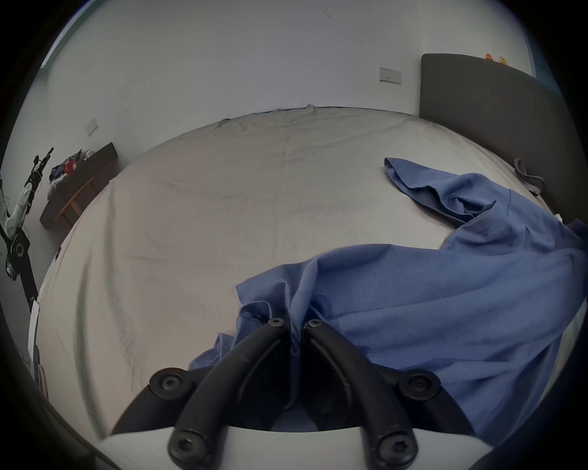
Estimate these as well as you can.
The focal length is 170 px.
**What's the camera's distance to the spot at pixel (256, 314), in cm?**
roughly 11.0 centimeters

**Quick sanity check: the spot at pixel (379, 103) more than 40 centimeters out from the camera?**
yes

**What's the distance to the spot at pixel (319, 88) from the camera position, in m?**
roughly 0.763 meters

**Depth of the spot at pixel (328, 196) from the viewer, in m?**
roughly 0.194 meters

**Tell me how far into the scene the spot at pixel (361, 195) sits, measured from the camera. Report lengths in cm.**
roughly 19.0 centimeters

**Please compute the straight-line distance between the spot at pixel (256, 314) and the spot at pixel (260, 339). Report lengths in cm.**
roughly 3.9 centimeters

